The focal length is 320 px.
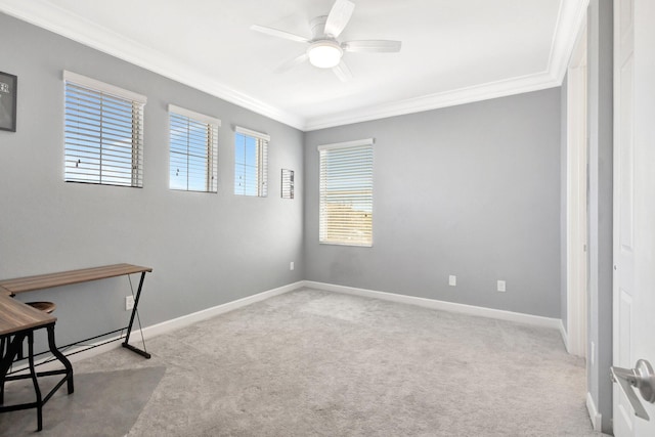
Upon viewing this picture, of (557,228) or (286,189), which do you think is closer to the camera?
(557,228)

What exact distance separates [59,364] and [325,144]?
3.98 meters

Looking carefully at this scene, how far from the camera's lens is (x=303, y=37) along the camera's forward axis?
2.52 meters

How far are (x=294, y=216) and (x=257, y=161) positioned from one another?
43.2 inches

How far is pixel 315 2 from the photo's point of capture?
2270mm

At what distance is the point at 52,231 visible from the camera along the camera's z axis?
2.42 meters

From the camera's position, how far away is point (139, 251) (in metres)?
2.99

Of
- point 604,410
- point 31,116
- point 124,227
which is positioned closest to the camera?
point 604,410

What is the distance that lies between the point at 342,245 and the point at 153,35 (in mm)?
3398

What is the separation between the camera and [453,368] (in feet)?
8.07

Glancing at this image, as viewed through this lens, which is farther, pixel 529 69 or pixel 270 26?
pixel 529 69

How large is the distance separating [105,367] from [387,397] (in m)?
2.14

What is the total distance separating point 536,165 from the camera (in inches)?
136

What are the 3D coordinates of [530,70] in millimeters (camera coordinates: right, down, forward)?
(2117, -1547, 3295)

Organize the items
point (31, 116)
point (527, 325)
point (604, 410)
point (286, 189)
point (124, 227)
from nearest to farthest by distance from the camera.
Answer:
point (604, 410) → point (31, 116) → point (124, 227) → point (527, 325) → point (286, 189)

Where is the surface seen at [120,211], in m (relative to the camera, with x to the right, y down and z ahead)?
(-1.86, -0.06, 2.83)

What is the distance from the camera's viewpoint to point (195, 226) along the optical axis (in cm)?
351

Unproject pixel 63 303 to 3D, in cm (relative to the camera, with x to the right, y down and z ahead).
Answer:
(-207, 67, 248)

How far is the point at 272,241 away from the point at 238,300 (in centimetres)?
97

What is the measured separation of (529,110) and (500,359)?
264 centimetres

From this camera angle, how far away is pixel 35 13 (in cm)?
229

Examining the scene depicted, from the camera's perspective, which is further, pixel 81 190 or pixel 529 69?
pixel 529 69

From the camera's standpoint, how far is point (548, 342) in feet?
9.78
